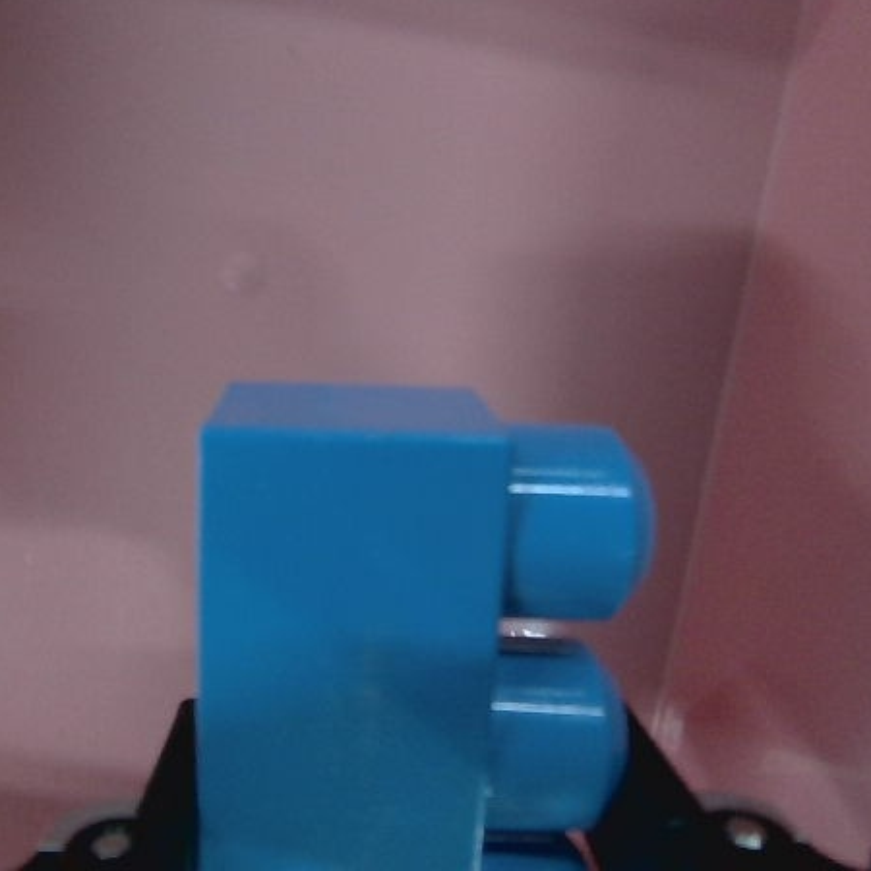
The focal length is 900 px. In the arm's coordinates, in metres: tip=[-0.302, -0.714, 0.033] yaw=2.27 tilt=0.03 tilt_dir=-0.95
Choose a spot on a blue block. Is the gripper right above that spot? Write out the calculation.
Blue block: pixel (353, 620)
Spot straight below the gripper: (400, 659)
Offset right in the picture ≈ -0.009 m
Offset up in the picture ≈ 0.039 m
Picture right, in the arm's axes = (cos(yaw), sin(yaw)) = (cos(2.27), sin(2.27)) = (-0.644, 0.765)
Picture up, in the arm's axes = (-sin(yaw), cos(yaw)) = (-0.765, -0.644)
Move = offset right × picture right + offset up × picture up = -0.009 × (-0.644, 0.765) + 0.039 × (-0.765, -0.644) = (-0.024, -0.032) m
Target = tip + move = (-0.302, -0.714) + (-0.024, -0.032) = (-0.326, -0.746) m
Length of the move = √((-0.024)² + (-0.032)²) = 0.040 m
Lined up (within 0.02 m)? 0.040 ≥ 0.02, so no
